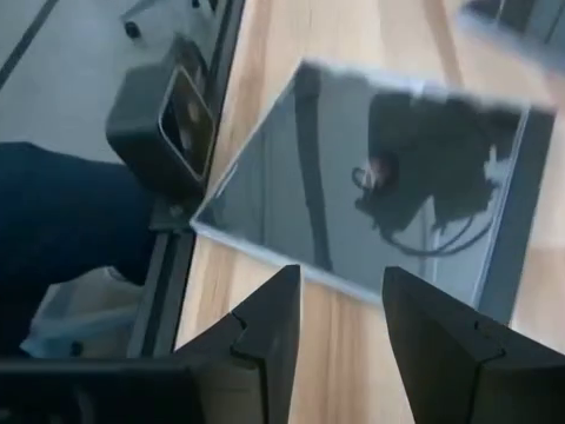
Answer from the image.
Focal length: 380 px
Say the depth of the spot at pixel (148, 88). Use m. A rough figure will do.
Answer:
Around 0.17 metres.
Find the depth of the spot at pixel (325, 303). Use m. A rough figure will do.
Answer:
0.16 metres or so.
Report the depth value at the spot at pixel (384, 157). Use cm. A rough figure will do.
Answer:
Roughly 19 centimetres.
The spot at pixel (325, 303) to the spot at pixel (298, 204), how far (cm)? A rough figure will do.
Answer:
About 5 centimetres apart.
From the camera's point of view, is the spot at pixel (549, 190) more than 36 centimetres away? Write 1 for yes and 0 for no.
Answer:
0
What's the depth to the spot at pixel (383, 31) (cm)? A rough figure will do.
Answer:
Approximately 24 centimetres.
